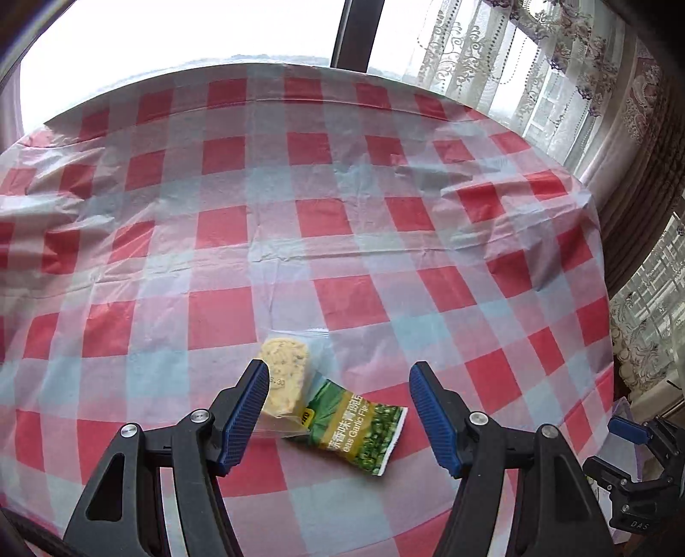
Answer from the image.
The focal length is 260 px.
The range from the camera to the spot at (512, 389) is 20.4 centimetres.
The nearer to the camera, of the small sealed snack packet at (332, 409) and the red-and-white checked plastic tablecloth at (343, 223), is the small sealed snack packet.
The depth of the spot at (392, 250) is 28.2 centimetres.
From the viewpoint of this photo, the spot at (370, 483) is 14.4 centimetres away.
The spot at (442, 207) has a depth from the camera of 32.6 centimetres.
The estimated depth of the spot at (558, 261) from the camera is 26.0 centimetres.
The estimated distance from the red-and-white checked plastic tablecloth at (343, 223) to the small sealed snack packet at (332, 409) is 20.0 centimetres.
